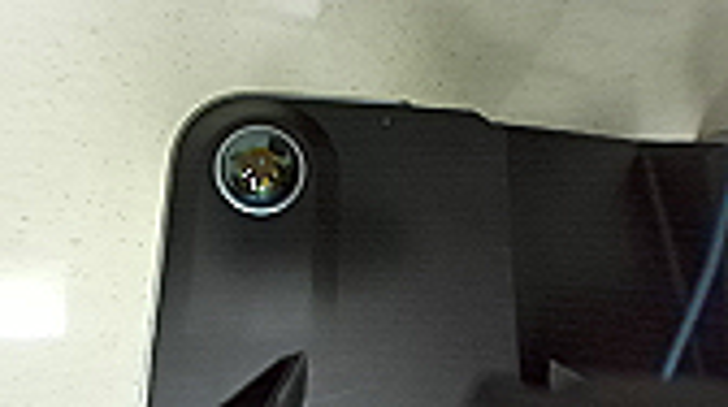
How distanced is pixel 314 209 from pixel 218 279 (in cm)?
6.8

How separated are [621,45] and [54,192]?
883 millimetres

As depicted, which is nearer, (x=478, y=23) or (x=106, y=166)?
(x=106, y=166)

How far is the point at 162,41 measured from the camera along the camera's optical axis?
49.9 centimetres

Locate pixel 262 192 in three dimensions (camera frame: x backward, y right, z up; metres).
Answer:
(-0.229, -0.059, 0.006)

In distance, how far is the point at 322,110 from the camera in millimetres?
256

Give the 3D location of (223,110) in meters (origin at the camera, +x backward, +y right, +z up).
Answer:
(-0.239, -0.086, 0.057)

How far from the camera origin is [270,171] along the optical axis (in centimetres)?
22.6

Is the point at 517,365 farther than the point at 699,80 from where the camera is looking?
No

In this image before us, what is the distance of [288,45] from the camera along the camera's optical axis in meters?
0.534

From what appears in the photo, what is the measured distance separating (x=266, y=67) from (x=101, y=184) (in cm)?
25.0

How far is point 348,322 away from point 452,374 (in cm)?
7.4

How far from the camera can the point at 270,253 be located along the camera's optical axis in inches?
9.26

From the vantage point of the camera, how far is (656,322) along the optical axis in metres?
0.328

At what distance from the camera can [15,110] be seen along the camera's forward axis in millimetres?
459

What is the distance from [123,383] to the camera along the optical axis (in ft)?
1.514

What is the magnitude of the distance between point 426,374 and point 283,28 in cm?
47.6

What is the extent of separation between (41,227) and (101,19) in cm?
26.2

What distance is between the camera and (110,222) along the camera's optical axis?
0.472 metres

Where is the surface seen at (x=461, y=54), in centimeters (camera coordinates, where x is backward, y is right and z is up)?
(-60.0, 14.9, 22.9)

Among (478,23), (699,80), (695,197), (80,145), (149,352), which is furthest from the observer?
(699,80)

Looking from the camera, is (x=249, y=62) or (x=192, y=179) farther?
(x=249, y=62)

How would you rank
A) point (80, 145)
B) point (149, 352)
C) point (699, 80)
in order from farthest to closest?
1. point (699, 80)
2. point (80, 145)
3. point (149, 352)
